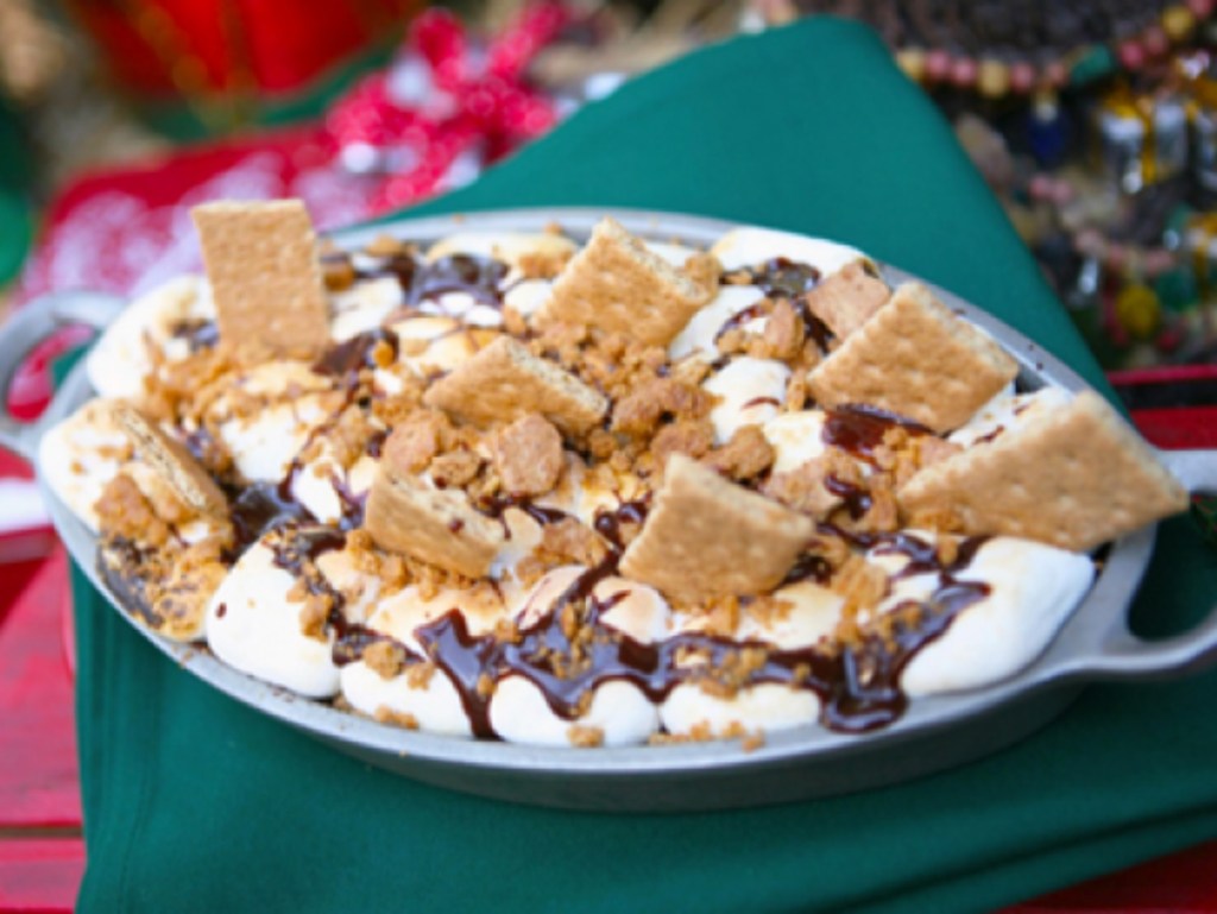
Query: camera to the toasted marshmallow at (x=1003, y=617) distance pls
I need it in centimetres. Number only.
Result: 36.1
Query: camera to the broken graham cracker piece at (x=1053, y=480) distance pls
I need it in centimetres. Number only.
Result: 36.5
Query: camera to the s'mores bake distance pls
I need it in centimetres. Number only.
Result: 42.2
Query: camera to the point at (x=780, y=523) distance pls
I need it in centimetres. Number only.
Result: 36.4
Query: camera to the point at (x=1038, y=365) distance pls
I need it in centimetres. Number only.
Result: 41.9
